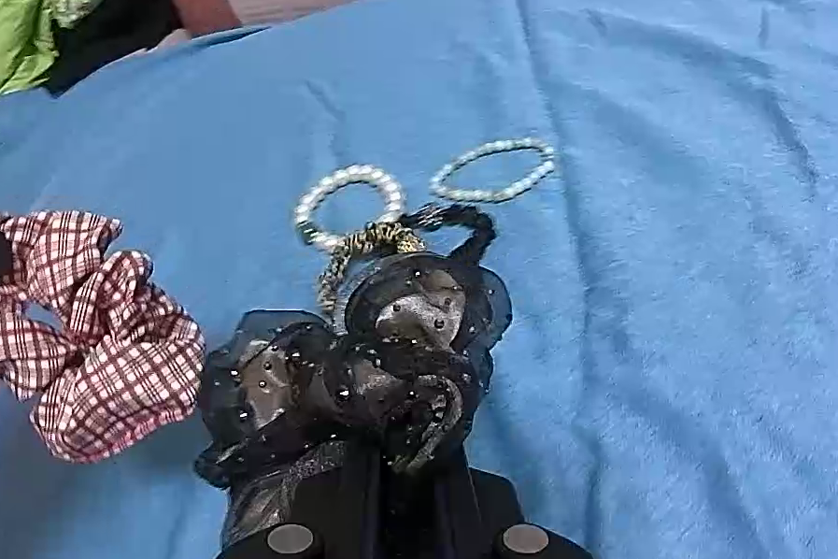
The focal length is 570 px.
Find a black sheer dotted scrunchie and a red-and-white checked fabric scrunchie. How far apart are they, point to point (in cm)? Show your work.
Black sheer dotted scrunchie: pixel (288, 393), depth ≈ 11.8 cm
Red-and-white checked fabric scrunchie: pixel (111, 376), depth ≈ 14.9 cm
Gap in the image plane ≈ 5.9 cm
Depth gap = 14.9 - 11.8 = 3.1 cm
Distance = √(gap in the image plane² + depth gap²) = √(5.9² + 3.1²) = 6.7 cm
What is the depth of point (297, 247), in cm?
32.4
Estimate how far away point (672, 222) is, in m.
0.245
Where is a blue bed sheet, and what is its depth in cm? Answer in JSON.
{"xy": [827, 342], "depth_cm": 17.6}
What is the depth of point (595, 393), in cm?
20.5
